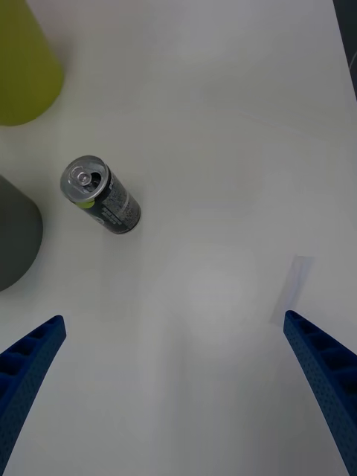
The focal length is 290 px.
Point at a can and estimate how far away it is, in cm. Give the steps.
Position in the image: (91, 184)
Edge pixels: (86, 211), (118, 179)
Span in pixels = √((118 − 86)² + (211 − 179)²) = 45 px
Physical span ≈ 4.7 cm
Distance from the camera = focal length × physical span / span in pixels = 290 × 4.7 / 45 = 30.3 cm
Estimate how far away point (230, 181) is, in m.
0.368
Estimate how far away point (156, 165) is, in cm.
39.7
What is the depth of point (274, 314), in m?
0.315
